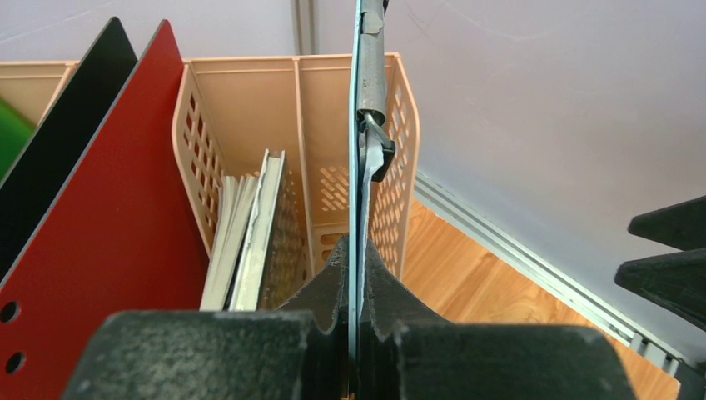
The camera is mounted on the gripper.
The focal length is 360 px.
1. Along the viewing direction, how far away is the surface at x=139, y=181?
21.1 cm
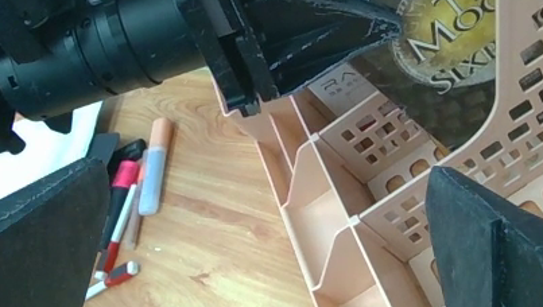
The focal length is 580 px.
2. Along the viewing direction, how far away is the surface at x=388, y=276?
37.7 cm
